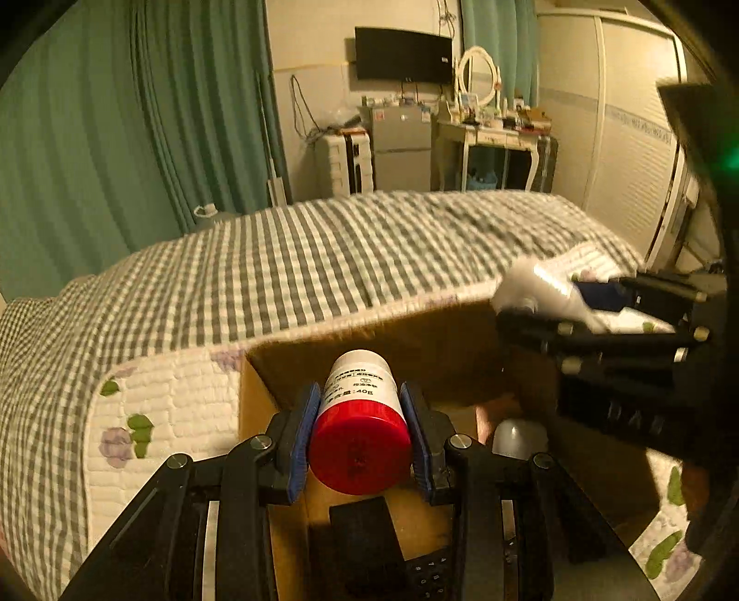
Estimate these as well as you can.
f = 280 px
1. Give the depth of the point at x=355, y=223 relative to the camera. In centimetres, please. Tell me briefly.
Estimated at 39.0 centimeters.
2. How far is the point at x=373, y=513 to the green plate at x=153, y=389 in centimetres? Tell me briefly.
I don't see a green plate.
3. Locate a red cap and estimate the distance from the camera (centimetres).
x=359, y=425, 8.2 centimeters
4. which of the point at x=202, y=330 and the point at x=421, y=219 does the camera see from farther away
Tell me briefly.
My answer is the point at x=421, y=219.
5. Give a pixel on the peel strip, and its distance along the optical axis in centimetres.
I can't spot any peel strip.
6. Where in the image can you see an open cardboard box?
x=259, y=407
